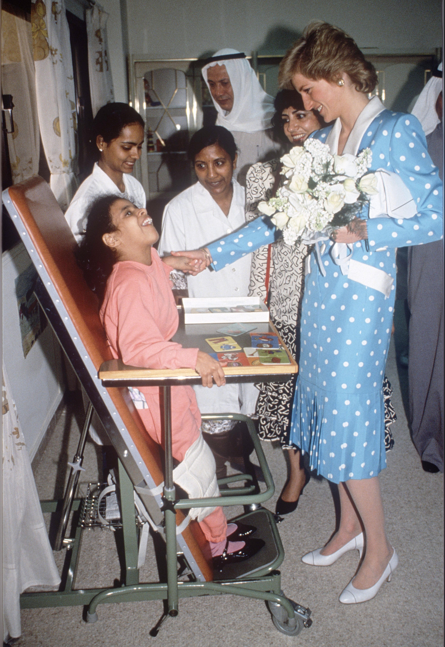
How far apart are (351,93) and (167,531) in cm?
135

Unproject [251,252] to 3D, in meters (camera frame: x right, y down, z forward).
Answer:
(0.11, -0.27, 1.78)

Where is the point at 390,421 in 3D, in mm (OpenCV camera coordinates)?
(640, 372, 1773)

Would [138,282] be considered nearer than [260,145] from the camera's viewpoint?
Yes

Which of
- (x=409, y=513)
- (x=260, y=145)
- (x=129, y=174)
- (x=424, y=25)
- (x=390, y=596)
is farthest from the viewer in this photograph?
(x=424, y=25)

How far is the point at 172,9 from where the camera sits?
4926mm

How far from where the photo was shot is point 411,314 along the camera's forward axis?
213cm

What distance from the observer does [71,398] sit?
297cm

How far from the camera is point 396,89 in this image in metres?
5.34

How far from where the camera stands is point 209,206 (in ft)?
7.00

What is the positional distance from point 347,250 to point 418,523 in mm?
1264

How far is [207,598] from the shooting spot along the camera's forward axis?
1.60m

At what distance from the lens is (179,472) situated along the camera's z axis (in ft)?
4.47

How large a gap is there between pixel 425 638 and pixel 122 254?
149 centimetres

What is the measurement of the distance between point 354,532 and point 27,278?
188 centimetres

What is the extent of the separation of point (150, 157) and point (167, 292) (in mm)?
4460

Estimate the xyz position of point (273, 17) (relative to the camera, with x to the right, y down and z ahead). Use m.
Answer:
(0.55, -3.28, 4.99)

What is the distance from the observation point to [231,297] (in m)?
1.55

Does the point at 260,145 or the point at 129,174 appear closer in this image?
the point at 260,145

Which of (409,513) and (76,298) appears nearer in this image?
(76,298)

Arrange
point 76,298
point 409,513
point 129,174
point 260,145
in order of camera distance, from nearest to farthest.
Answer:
1. point 76,298
2. point 409,513
3. point 260,145
4. point 129,174

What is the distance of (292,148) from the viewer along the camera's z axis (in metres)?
1.34

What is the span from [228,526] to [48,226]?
4.03ft
